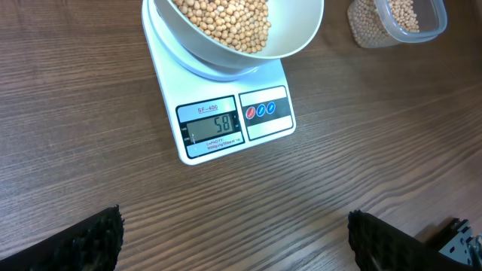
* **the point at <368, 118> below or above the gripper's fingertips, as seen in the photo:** above
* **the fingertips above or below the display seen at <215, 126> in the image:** below
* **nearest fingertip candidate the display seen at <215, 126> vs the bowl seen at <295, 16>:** the display
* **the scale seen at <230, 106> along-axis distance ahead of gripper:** 7 in
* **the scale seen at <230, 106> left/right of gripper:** left
